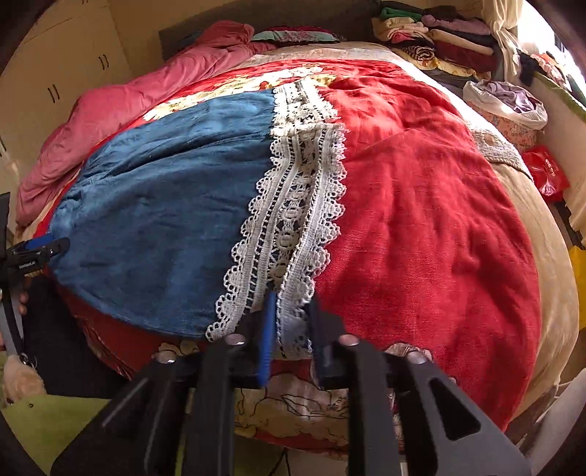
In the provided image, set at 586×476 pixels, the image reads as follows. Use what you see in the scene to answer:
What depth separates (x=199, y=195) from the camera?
18.1cm

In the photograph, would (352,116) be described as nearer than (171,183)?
No

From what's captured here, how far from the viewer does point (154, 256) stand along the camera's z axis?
0.159 meters

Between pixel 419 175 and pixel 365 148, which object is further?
pixel 365 148

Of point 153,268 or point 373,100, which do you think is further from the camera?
point 373,100

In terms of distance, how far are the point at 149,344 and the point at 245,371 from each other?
12.9cm

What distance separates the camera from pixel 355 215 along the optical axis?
14.6 cm

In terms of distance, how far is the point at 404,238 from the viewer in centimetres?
13.2

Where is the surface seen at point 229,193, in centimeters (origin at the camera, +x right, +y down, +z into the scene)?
(-5.0, -3.9, 17.7)

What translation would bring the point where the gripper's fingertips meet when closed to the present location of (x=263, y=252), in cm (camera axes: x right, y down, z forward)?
(-1.8, -2.9, 1.2)

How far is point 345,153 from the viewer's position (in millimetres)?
193

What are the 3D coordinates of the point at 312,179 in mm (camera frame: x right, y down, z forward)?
(17, -46, 163)

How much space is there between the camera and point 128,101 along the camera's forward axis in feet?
1.552

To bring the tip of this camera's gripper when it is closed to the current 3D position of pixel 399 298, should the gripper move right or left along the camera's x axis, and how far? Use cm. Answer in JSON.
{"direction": "right", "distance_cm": 6.1}

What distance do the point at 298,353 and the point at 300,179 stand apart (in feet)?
0.404

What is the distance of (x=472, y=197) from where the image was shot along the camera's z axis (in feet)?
0.476

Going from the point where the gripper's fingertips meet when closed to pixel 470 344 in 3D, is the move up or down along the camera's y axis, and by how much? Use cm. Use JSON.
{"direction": "down", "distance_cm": 2.4}

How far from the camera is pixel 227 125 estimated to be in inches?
11.24

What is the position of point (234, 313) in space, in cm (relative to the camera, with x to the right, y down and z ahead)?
(-3.3, 4.2, 12.3)

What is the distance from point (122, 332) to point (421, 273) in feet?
0.795

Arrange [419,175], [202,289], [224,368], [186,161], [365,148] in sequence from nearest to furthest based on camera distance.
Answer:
[224,368] → [202,289] → [419,175] → [365,148] → [186,161]

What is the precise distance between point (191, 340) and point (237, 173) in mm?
141

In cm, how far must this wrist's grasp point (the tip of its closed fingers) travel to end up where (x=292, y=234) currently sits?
4.3

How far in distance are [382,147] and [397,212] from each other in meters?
0.077

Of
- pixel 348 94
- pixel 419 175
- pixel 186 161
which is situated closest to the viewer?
pixel 419 175

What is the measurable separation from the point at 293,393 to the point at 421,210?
14.6cm

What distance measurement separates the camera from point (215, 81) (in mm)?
540
